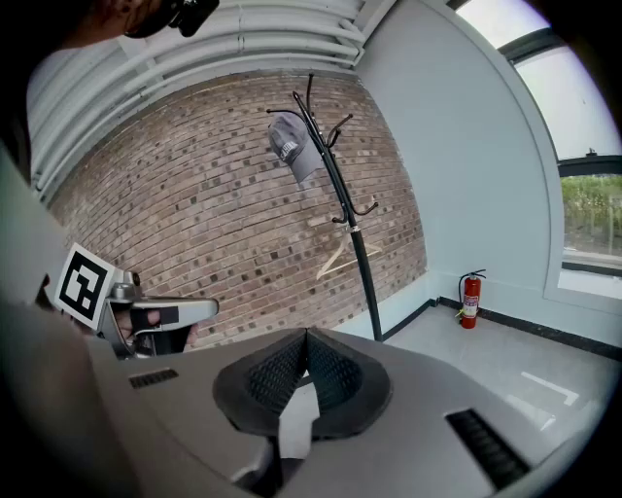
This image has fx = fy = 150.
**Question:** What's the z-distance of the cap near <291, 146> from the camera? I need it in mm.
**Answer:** I'd say 417 mm.

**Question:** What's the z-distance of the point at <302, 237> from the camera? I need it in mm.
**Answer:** I'd say 900 mm.

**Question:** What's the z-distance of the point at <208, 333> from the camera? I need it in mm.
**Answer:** I'd say 766 mm.

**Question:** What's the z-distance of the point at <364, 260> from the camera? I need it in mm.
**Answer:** I'd say 673 mm.

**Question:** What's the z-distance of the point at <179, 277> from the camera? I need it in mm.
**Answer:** I'd say 709 mm.

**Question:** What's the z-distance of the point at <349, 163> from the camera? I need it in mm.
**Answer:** I'd say 964 mm.

